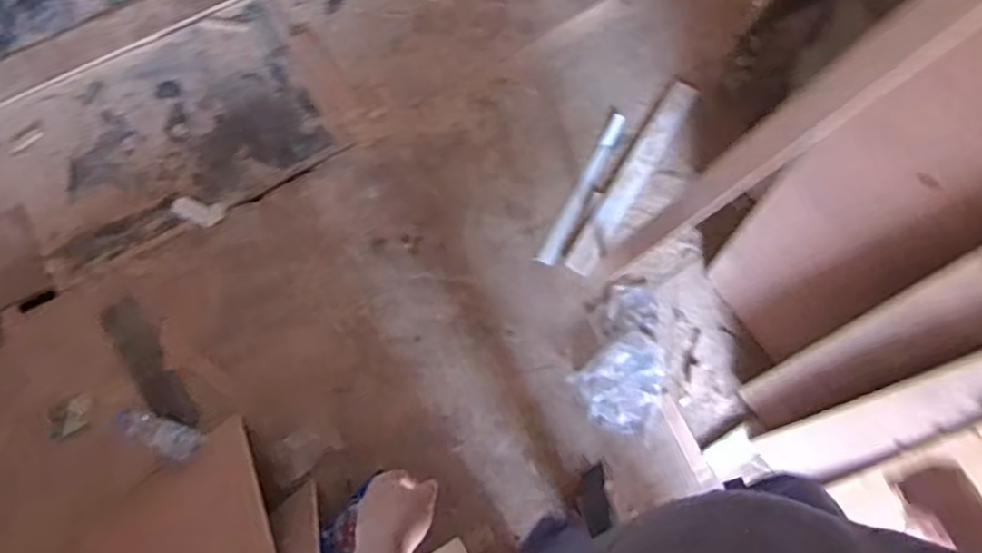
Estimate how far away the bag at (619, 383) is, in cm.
152.6
